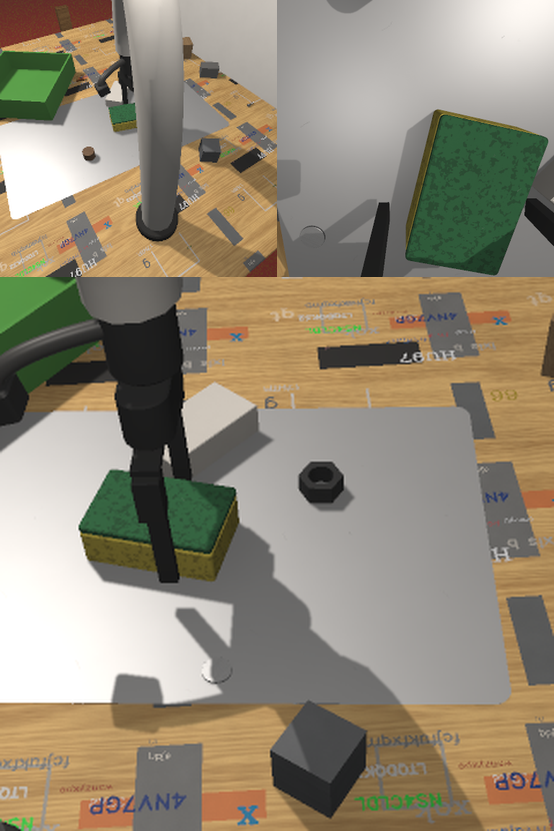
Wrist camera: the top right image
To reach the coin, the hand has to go left.
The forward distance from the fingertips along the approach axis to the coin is 19 millimeters.
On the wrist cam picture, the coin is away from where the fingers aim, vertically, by 39 millimeters down.
